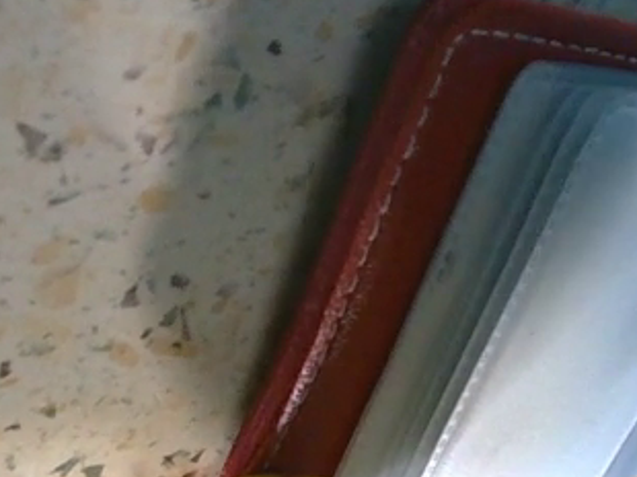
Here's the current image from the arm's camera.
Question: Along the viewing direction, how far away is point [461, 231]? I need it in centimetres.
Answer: I'd say 8.2 cm.

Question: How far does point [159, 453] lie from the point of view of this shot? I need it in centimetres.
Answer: 8.4 cm from the camera.

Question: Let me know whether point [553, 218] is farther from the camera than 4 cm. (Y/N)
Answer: Y.

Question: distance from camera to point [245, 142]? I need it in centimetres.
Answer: It's 6.8 cm away.

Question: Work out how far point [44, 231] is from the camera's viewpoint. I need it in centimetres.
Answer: About 6.1 cm.

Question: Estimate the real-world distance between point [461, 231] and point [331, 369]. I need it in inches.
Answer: They're about 0.8 in apart.

